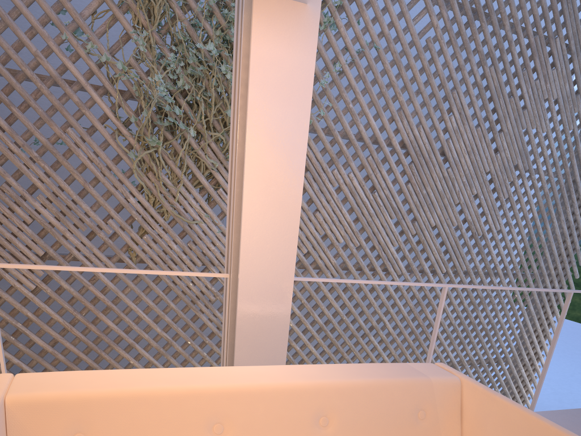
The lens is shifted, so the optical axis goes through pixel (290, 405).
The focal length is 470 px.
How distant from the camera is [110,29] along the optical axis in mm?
3191

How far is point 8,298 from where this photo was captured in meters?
2.32

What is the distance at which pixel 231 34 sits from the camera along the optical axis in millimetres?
2257

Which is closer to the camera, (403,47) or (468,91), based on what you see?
(403,47)

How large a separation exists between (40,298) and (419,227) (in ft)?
9.66

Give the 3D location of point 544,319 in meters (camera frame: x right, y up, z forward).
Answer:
(2.31, 0.78, 4.24)

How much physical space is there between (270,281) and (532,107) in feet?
10.5

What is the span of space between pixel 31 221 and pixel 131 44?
1934 millimetres

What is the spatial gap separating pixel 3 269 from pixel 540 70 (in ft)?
11.8

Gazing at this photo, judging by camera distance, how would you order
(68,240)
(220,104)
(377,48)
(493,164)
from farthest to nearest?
(68,240) > (493,164) > (377,48) > (220,104)

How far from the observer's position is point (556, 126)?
11.2 ft

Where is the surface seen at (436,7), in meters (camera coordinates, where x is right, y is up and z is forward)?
(1.20, 3.26, 3.83)

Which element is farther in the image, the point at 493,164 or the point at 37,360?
the point at 493,164

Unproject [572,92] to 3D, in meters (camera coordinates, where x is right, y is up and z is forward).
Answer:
(2.03, 2.25, 3.35)

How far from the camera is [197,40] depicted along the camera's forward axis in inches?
88.2

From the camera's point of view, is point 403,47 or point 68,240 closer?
point 403,47

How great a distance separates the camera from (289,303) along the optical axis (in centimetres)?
125

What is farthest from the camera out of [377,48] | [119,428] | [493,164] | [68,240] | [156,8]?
[68,240]

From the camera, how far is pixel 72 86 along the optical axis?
2.15 metres

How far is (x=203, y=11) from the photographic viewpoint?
226 centimetres

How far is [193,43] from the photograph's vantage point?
2.32 meters

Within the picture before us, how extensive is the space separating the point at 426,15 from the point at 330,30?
202 centimetres

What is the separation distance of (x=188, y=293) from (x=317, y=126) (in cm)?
120
